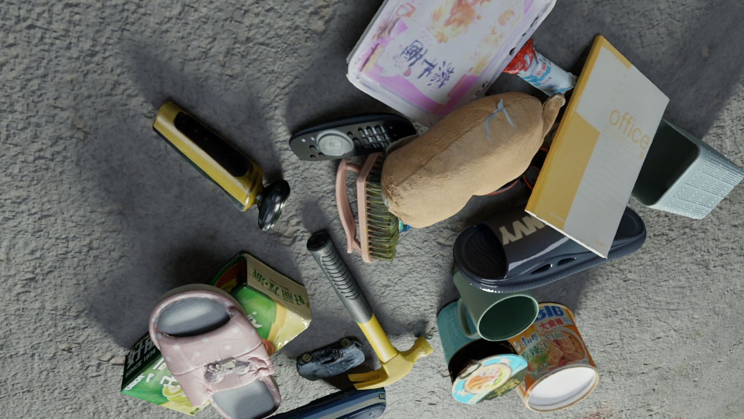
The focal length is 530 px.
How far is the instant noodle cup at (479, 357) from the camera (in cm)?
76.9
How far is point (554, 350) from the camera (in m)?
0.788
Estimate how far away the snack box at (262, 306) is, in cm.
68.8
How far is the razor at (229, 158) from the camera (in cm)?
54.3
